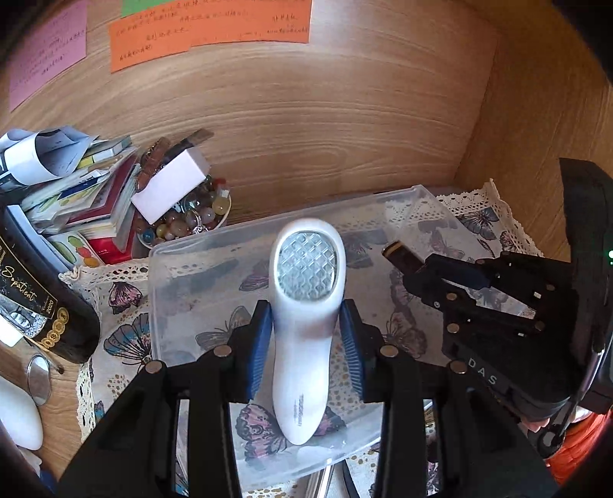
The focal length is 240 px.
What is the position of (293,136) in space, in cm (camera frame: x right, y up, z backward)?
(-1.6, 13.1, -25.6)

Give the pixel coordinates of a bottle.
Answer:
(50, 307)

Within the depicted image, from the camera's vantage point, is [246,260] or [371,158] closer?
[246,260]

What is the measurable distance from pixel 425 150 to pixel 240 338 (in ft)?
1.229

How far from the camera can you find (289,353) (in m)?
0.111

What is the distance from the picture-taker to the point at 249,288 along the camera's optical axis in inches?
8.33

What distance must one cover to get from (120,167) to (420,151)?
0.399 metres

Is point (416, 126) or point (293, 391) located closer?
point (293, 391)

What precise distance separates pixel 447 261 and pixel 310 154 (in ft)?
0.677

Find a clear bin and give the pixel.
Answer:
(184, 268)

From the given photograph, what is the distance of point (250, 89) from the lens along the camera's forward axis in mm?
199

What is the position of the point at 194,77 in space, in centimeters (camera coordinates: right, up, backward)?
(-11.1, 16.9, -16.8)

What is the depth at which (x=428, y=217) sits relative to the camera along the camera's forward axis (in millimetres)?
219

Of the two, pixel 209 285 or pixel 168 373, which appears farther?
pixel 209 285

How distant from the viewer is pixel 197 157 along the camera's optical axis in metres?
0.194

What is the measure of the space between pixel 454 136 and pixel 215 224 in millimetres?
391

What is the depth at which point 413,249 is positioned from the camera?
250 mm

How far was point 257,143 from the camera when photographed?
249mm

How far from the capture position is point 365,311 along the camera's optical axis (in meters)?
0.202
